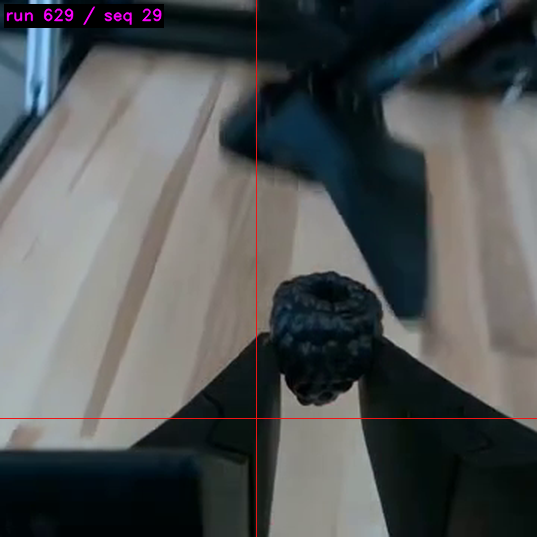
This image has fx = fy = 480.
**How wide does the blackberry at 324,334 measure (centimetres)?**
approx. 2.2cm

